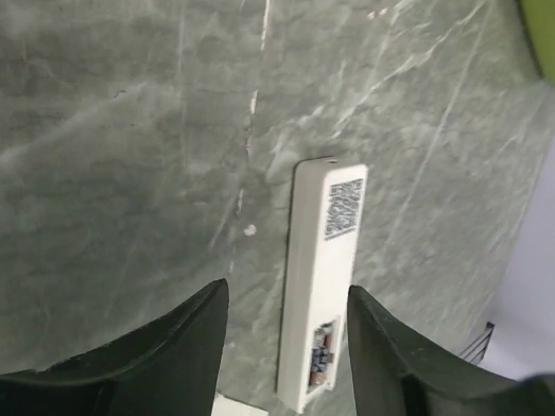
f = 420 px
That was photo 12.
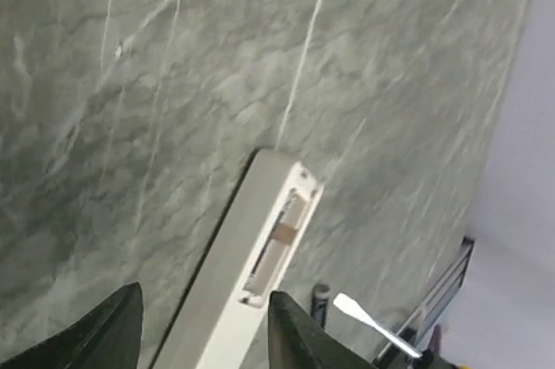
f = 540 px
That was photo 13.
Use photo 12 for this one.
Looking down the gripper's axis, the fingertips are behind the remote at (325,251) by 4.6cm.
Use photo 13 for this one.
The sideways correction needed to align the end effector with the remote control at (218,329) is 0.2cm to the right.
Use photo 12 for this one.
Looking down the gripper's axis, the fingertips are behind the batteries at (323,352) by 2.5cm.
